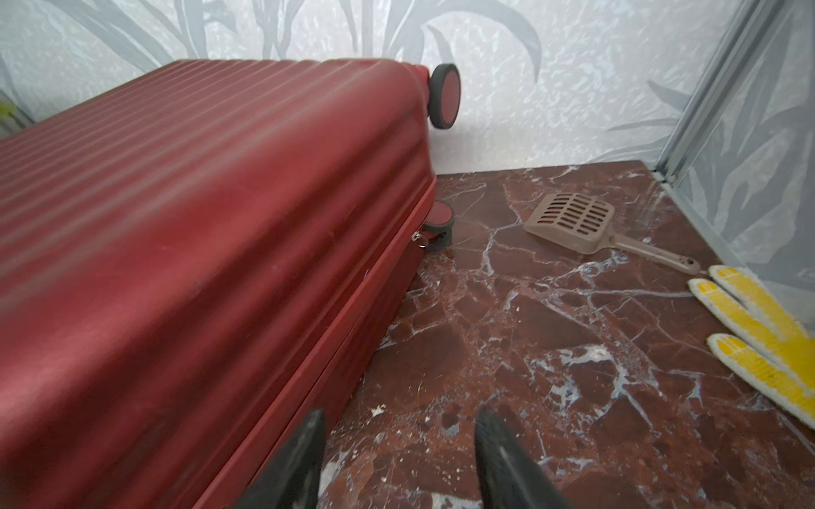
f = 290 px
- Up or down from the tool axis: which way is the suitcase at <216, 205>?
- Up
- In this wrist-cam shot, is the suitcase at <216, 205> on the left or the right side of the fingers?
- Left
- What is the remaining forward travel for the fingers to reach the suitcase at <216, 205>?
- 7.1 cm
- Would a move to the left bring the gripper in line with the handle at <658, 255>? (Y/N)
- N
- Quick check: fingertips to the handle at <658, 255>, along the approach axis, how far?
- 26.3 cm
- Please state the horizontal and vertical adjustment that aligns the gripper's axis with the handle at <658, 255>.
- Right 32.5 cm / down 7.2 cm
